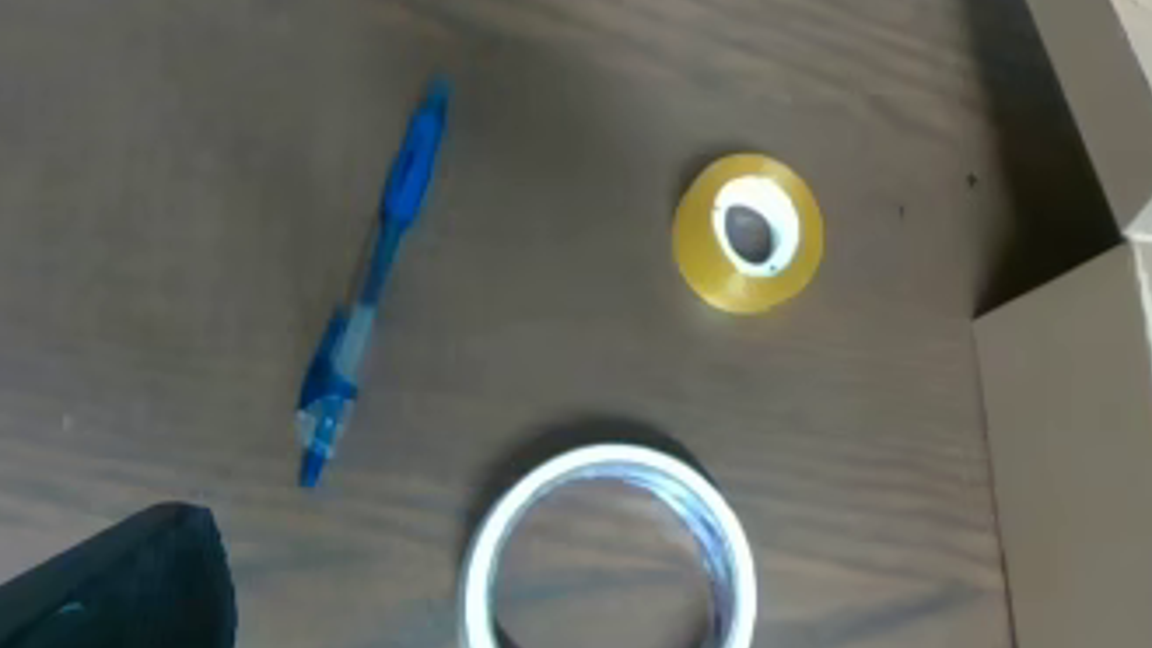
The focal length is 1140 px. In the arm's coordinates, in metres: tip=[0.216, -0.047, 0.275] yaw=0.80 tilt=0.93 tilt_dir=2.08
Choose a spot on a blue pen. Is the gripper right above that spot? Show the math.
Blue pen: pixel (334, 369)
Going straight down, the gripper lands at: (386, 642)
Error right in the picture ≈ -0.027 m
Error up in the picture ≈ 0.078 m
Picture right, in the arm's axes = (cos(yaw), sin(yaw)) = (cos(0.80), sin(0.80)) = (0.697, 0.717)
Picture up, in the arm's axes = (-sin(yaw), cos(yaw)) = (-0.717, 0.697)
Move = error right · picture right + error up · picture up = -0.027 · (0.697, 0.717) + 0.078 · (-0.717, 0.697) = (-0.075, 0.035) m
Goal = tip + move = (0.216, -0.047) + (-0.075, 0.035) = (0.141, -0.012) m
Length of the move = √((-0.075)² + 0.035²) = 0.083 m
Lined up (within 0.02 m)? 0.083 ≥ 0.02, so no
